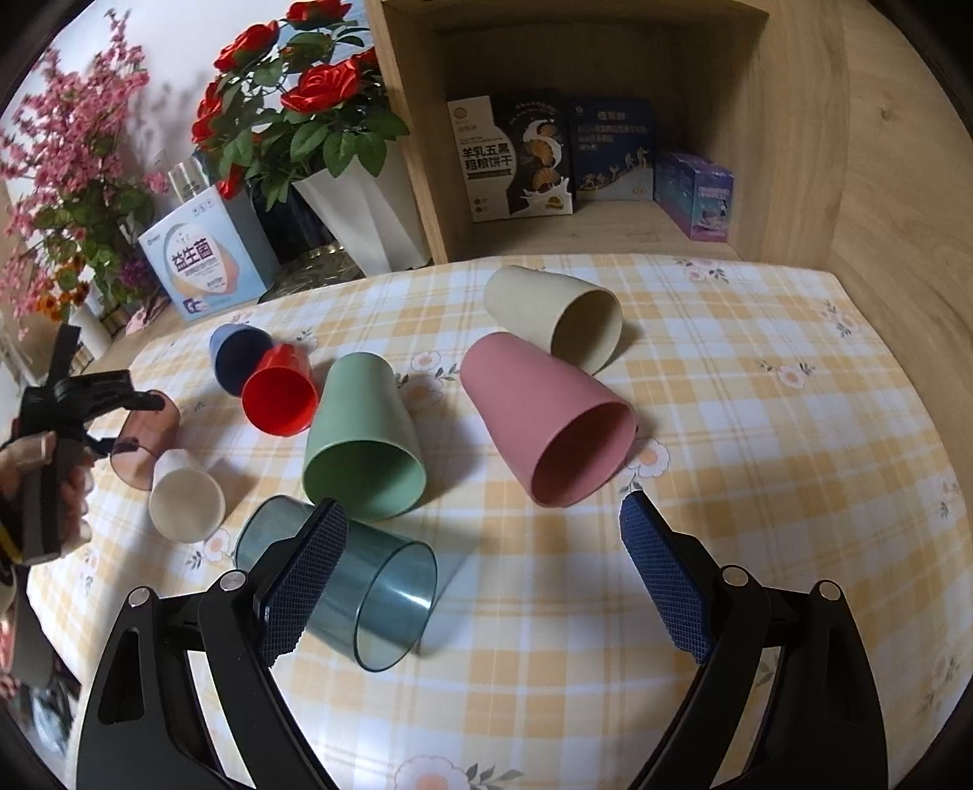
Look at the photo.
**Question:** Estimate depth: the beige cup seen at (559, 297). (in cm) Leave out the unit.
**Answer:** 23.6

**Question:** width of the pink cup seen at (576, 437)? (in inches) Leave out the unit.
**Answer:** 2.4

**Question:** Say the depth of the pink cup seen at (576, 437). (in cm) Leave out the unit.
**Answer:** 22.5

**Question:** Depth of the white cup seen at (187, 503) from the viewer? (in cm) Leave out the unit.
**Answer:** 21.3

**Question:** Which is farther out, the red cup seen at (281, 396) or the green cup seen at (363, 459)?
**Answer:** red cup

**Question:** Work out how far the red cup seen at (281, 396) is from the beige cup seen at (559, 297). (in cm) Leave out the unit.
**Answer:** 23.5

